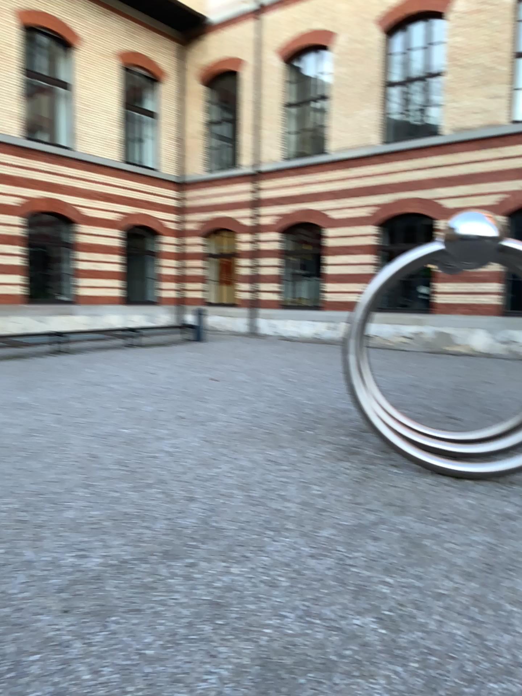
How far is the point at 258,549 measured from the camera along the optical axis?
3.38 metres

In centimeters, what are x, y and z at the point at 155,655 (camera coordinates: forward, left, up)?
(243, 44, -133)

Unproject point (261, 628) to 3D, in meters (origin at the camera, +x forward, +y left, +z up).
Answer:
(2.64, -0.01, -1.32)

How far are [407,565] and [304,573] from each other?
1.97ft

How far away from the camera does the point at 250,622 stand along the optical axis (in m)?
2.67

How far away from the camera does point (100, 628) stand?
2.60 m

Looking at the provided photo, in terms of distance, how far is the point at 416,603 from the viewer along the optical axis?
2.85 metres

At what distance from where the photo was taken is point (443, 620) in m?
2.72

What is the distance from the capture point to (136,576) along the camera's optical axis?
304cm

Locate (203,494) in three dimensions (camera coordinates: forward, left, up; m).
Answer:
(4.22, 0.41, -1.13)

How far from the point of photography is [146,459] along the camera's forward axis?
16.2 feet

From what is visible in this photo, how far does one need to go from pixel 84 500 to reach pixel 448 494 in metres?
2.69

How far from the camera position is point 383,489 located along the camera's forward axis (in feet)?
14.6

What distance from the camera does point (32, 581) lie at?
297cm
